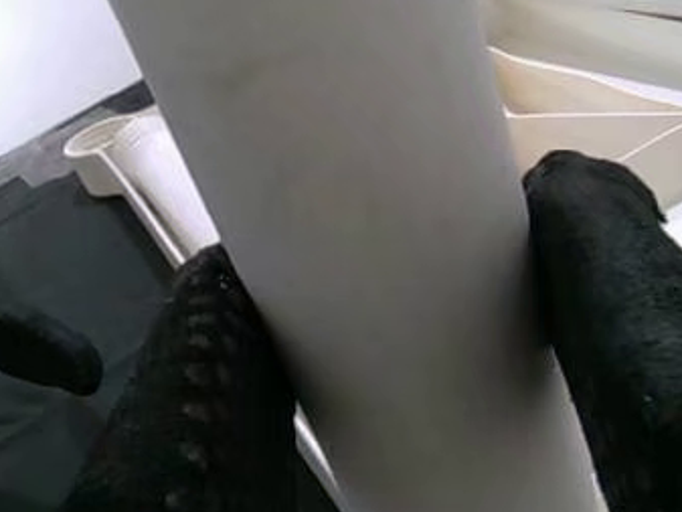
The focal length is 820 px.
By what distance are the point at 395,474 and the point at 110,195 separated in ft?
1.668

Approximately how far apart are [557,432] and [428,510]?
0.68 inches

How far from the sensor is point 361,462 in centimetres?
9.3

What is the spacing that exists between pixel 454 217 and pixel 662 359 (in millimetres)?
23

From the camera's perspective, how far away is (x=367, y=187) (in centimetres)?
7.4

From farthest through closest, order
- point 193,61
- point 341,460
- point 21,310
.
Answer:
1. point 21,310
2. point 341,460
3. point 193,61

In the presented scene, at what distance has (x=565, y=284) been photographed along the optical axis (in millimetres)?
79

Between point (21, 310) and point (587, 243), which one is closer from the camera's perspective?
point (587, 243)

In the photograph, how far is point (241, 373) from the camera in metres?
0.077

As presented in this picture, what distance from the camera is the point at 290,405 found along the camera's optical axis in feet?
0.283

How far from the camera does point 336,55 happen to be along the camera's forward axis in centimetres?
6.8

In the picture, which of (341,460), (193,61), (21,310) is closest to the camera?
(193,61)

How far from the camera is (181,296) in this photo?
0.275 feet

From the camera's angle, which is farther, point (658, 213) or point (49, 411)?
point (49, 411)

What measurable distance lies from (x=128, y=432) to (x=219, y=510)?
10 mm

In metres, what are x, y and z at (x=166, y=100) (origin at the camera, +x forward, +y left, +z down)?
(0.074, 0.016, -0.014)

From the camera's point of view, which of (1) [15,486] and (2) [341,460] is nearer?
(2) [341,460]

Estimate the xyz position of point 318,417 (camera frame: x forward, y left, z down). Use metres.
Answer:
(0.091, 0.002, 0.018)

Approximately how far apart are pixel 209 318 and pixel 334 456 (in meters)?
0.026

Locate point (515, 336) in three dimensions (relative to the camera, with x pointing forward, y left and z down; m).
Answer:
(0.086, -0.018, 0.008)

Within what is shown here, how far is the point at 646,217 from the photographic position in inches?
3.15

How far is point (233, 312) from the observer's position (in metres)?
0.083

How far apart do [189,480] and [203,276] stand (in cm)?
2.8
